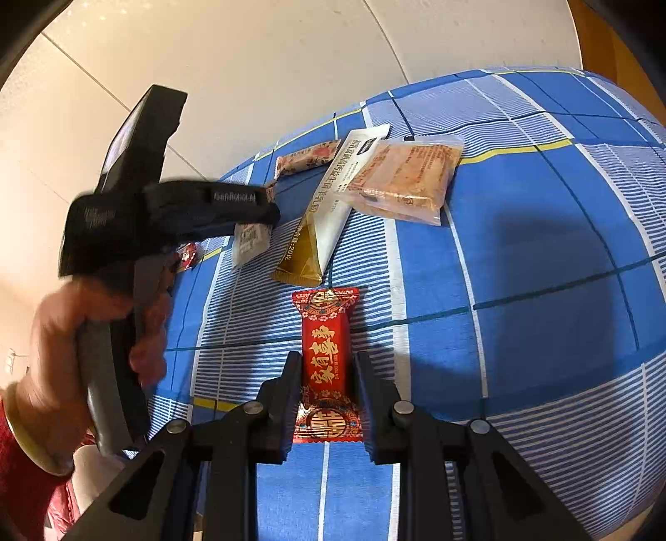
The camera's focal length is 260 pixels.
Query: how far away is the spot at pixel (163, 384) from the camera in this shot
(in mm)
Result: 209 millimetres
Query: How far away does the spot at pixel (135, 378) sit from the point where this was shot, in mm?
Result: 92 millimetres
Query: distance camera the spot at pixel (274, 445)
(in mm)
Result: 63 millimetres
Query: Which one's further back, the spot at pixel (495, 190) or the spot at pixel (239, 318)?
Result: the spot at pixel (239, 318)
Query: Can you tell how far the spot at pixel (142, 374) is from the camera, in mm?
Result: 95 millimetres
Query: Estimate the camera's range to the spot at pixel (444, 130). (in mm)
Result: 166 millimetres
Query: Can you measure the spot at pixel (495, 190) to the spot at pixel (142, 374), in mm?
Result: 221 millimetres
